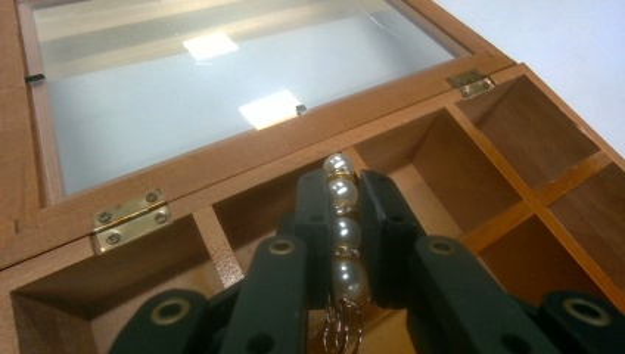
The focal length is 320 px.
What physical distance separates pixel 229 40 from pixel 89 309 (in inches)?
7.05

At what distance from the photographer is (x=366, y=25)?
0.822 ft

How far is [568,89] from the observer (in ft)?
0.841

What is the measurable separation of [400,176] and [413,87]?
0.054 m

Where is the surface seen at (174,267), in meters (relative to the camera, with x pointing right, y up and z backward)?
(-0.065, -0.043, -0.150)

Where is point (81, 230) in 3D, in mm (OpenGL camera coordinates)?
(-78, -18, -108)

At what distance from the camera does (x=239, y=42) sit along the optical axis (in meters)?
0.223

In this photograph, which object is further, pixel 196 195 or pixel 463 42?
pixel 463 42

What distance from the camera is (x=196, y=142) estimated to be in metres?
0.185

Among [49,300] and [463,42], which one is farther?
[463,42]

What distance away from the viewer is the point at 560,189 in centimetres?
14.7

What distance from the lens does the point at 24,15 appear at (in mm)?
179

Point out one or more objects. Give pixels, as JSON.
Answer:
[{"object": "glass lid", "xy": [221, 96]}]

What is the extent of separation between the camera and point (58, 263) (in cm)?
10.2

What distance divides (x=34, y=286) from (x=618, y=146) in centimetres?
34.9

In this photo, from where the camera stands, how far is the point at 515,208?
0.138 m

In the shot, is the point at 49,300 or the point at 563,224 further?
the point at 563,224
